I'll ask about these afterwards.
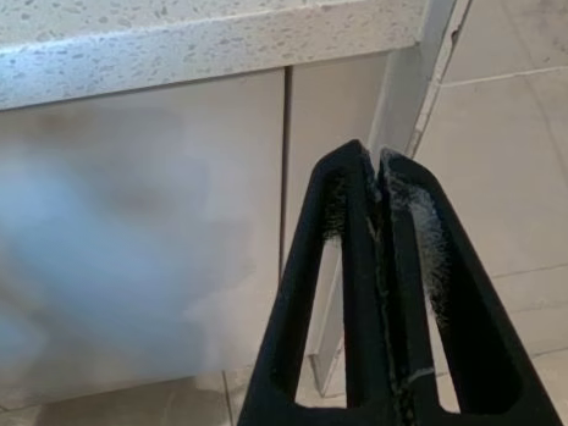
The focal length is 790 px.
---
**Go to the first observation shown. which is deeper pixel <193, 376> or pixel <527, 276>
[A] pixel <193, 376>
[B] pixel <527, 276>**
A

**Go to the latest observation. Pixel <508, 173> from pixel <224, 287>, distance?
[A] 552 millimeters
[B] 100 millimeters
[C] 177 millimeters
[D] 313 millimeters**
D

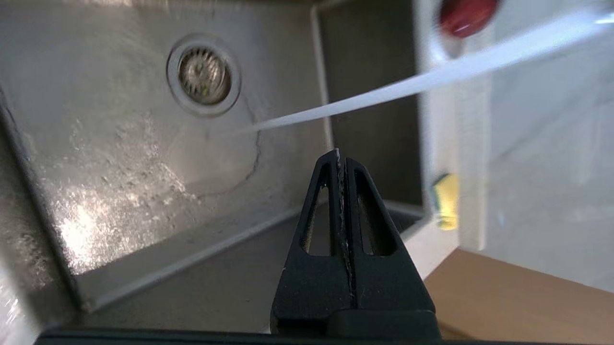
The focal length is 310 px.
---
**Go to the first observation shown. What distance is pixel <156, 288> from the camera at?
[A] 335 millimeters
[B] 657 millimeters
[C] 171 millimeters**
B

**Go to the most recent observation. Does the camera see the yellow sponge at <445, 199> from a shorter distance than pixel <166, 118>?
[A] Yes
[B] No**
B

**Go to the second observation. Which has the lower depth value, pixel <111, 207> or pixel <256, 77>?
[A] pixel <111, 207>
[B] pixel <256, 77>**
A

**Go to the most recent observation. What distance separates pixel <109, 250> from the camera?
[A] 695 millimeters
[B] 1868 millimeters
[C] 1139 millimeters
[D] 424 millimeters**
D

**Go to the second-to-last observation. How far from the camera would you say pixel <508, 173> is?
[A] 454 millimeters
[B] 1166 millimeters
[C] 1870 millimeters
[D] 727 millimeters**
A

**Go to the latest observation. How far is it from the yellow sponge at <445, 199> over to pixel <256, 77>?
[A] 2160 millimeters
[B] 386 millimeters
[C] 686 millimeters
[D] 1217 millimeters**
B

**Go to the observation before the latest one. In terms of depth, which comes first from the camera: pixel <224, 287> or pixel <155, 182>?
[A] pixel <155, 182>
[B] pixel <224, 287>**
A

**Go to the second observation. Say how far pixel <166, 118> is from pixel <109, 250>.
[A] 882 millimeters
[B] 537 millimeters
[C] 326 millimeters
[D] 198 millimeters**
D

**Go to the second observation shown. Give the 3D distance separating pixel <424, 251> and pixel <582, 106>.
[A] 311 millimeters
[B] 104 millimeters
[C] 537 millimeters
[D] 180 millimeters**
A

